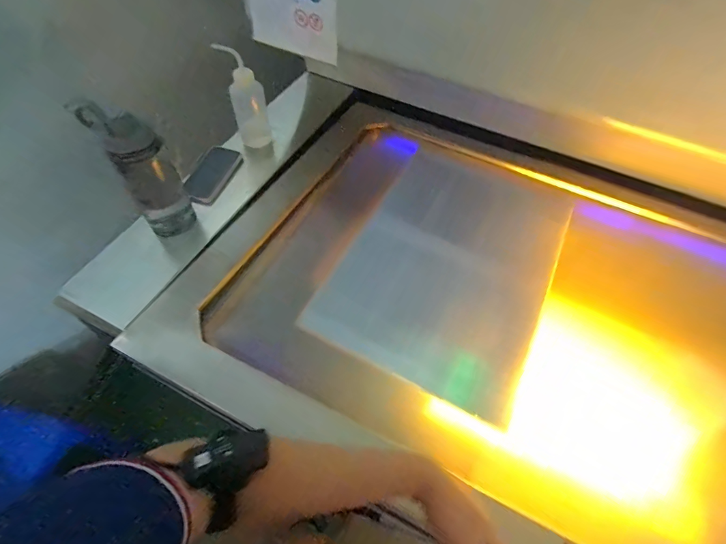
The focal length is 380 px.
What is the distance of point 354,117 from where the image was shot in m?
1.032

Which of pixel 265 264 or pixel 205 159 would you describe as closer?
pixel 265 264

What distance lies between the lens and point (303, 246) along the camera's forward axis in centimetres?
88.3

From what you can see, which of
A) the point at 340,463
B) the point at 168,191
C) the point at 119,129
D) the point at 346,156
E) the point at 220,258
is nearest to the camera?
the point at 340,463

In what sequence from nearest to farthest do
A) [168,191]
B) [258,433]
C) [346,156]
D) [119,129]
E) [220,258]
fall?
[258,433]
[119,129]
[220,258]
[168,191]
[346,156]

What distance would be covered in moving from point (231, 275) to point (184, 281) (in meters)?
0.081

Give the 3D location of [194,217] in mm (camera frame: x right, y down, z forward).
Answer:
(-347, -112, 791)

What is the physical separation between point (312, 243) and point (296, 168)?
0.576 feet

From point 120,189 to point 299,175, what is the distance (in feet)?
1.261

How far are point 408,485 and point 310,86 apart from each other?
41.72 inches

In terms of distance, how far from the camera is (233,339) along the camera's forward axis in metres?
0.685

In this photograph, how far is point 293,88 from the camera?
1.086 metres

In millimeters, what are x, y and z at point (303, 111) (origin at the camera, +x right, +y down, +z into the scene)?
(-176, -479, 1143)

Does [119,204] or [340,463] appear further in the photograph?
[119,204]

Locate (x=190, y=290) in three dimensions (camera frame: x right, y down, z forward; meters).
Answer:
(-0.301, 0.033, 0.668)

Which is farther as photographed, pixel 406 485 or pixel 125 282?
pixel 125 282

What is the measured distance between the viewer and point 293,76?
1.073 m

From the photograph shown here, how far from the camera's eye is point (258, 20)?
815mm

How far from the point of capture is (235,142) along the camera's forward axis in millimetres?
922

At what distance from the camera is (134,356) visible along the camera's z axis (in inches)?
23.21

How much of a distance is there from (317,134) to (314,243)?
289 millimetres

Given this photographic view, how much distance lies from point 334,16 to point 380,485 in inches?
32.22

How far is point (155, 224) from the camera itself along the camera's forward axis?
772 mm
